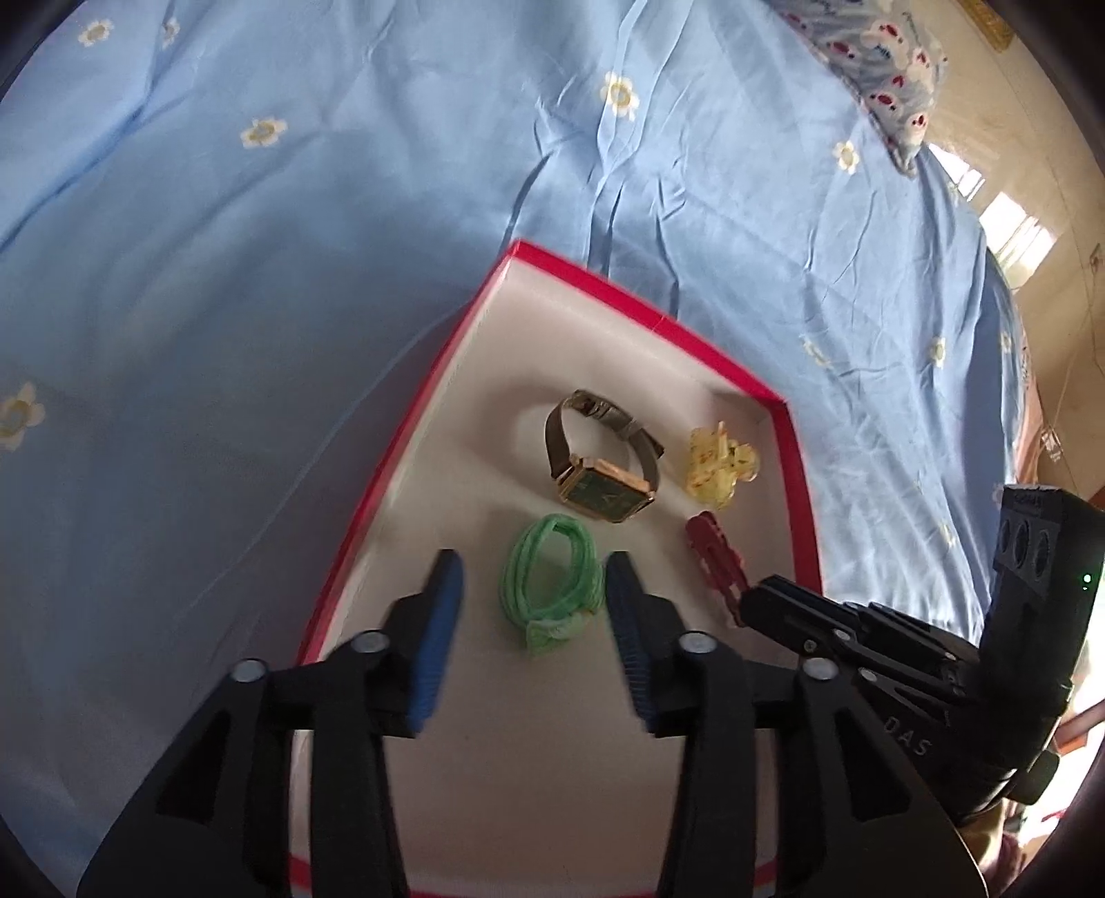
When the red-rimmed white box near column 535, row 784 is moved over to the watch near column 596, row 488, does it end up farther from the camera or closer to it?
farther
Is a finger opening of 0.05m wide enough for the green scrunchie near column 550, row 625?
yes
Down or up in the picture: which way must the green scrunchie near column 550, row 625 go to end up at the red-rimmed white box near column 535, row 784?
down
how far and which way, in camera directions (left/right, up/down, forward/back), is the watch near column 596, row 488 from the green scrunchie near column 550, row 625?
0.019m to the right, 0.042m up, 0.035m forward
